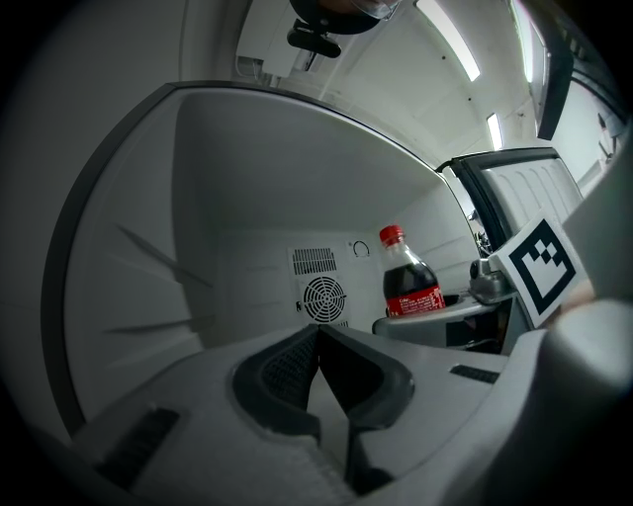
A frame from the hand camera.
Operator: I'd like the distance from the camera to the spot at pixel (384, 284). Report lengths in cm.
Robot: 16.0
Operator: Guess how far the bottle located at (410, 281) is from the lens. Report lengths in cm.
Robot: 13.1
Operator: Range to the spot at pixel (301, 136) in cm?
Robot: 11.6
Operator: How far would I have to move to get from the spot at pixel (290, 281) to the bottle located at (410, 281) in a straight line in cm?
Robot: 18.1
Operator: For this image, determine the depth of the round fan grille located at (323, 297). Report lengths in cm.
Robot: 26.1
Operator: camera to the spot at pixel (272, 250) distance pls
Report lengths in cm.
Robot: 25.1
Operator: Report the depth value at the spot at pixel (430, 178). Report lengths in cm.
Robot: 19.5
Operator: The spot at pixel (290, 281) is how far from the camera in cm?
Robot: 24.7
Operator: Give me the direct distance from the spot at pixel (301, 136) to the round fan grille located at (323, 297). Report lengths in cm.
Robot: 23.8
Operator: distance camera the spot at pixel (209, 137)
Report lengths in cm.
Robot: 8.9
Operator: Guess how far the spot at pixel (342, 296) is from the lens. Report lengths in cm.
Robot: 27.7
